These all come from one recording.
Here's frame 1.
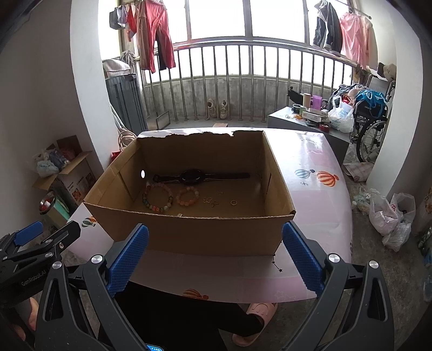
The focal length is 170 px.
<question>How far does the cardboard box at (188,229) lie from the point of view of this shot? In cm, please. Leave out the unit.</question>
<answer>19.3</answer>
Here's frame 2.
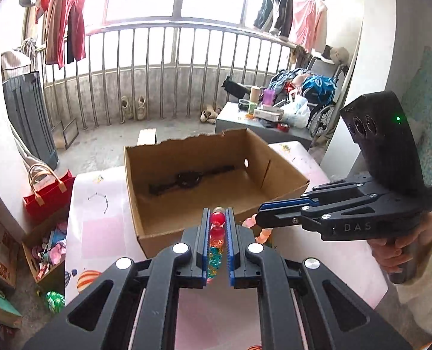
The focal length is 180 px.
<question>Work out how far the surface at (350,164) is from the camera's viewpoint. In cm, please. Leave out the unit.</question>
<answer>109.7</answer>
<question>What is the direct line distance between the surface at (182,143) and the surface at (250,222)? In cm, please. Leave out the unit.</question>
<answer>26.8</answer>
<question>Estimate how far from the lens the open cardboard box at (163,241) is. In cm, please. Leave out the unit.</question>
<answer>21.8</answer>
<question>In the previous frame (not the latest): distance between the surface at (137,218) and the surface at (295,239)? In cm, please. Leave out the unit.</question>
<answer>18.3</answer>
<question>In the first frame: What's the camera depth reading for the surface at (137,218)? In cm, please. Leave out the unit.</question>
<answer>19.3</answer>
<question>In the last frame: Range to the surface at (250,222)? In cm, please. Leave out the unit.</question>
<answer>17.6</answer>
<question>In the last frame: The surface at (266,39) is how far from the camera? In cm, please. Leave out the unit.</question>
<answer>158.2</answer>
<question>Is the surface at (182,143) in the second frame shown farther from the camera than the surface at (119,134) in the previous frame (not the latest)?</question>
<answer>Nope.</answer>
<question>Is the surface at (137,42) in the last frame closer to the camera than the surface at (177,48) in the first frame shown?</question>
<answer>Yep.</answer>
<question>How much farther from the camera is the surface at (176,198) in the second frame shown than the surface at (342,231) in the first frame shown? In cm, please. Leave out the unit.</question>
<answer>13.6</answer>
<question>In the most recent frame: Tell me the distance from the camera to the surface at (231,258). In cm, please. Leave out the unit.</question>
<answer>7.5</answer>
